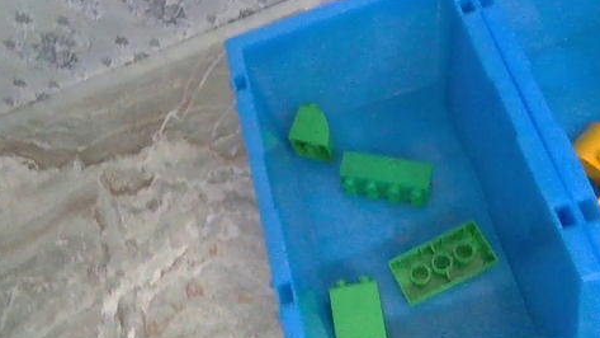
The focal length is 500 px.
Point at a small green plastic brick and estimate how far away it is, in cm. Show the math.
Location: (454, 257)
Opposite edges: (399, 284), (487, 241)
Size in pixels = √((487 - 399)² + (284 - 241)²) = 98 px
Actual size ≈ 6.4 cm
Depth = focal length · actual size / size in pixels = 500 · 6.4 / 98 = 32.7 cm
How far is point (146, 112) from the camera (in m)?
0.46
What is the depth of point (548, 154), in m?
0.25
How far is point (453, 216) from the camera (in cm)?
35.8
